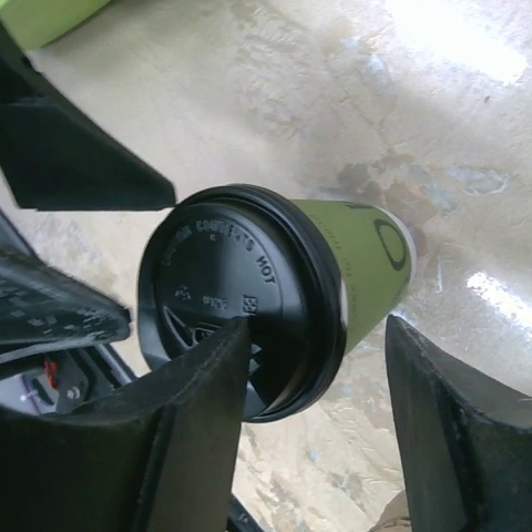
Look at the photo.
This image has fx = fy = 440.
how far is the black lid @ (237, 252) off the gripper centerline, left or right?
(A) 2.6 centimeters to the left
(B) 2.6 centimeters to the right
(A)

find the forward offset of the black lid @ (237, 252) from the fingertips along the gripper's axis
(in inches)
0.6 inches

